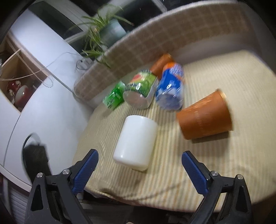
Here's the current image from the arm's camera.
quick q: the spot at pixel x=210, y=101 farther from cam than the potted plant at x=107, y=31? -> no
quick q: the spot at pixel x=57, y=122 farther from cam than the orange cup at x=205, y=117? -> yes
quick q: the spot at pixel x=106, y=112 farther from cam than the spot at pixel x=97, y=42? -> yes
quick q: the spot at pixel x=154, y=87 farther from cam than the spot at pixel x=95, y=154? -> yes
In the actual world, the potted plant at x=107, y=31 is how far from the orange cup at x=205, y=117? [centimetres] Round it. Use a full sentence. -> A string stretched from the potted plant at x=107, y=31 to the orange cup at x=205, y=117 would measure 54 cm.
